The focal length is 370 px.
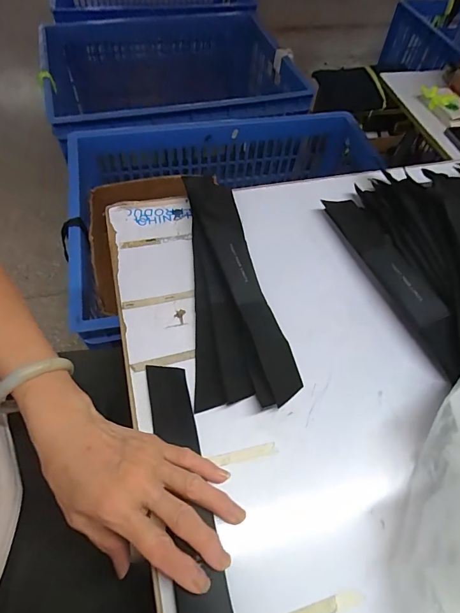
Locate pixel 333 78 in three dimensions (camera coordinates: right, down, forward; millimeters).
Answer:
(356, -785, 1285)

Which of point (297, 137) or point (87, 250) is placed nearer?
point (87, 250)

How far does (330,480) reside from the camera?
0.328 meters

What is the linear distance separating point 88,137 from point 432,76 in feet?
2.813

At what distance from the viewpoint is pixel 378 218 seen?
0.472 meters

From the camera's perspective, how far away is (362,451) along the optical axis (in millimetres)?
338

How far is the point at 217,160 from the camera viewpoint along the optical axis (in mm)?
1154

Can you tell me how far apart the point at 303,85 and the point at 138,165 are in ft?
1.906

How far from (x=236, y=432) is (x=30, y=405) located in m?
0.172

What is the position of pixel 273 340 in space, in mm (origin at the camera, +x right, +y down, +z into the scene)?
(43, 34, 369)

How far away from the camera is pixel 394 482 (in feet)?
1.054

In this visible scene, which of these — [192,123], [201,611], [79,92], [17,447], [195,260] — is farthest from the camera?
[79,92]

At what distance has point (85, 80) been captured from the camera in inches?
56.43

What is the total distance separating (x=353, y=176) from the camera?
523 millimetres

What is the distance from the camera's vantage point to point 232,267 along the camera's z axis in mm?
397

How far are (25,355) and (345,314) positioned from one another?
0.312 metres

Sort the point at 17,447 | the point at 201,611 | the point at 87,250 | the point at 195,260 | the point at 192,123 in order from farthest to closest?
1. the point at 192,123
2. the point at 87,250
3. the point at 195,260
4. the point at 17,447
5. the point at 201,611

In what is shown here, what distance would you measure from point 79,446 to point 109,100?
1525 mm

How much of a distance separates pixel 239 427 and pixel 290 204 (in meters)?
0.301

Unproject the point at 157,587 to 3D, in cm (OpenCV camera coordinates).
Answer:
(-5.3, 20.7, 27.5)

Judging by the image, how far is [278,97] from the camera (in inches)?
44.77

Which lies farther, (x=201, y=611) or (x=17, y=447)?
(x=17, y=447)

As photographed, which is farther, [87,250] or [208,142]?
[208,142]
